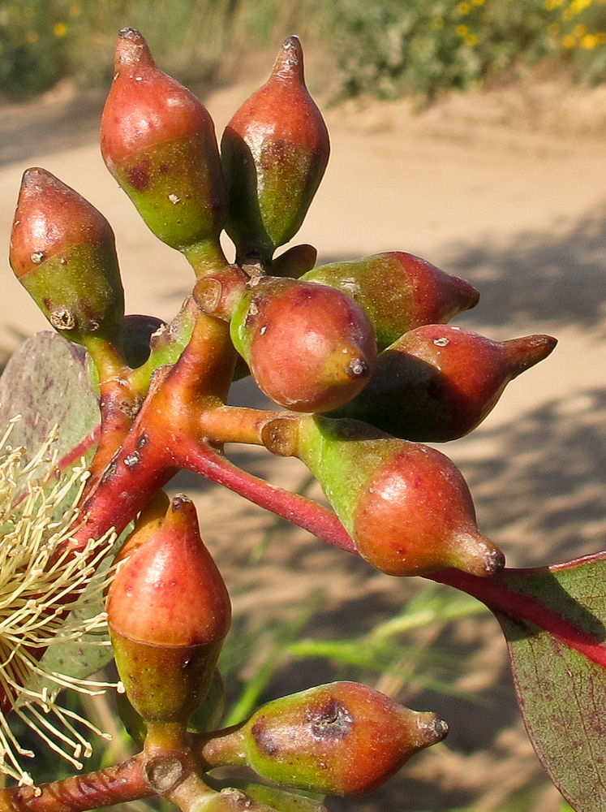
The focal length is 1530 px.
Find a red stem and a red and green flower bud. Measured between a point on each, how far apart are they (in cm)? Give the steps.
Red stem: at (264, 493), depth ≈ 11.5 cm
Red and green flower bud: at (329, 738), depth ≈ 11.6 cm
Difference across the image ≈ 1.9 cm
Depth difference = 11.6 - 11.5 = 0.1 cm
Total distance = sqrt(difference across the image^2 + depth difference^2) = sqrt(1.9^2 + 0.1^2) = 1.9 cm
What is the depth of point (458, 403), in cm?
11.7
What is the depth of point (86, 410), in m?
0.14
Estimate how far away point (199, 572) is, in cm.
11.5
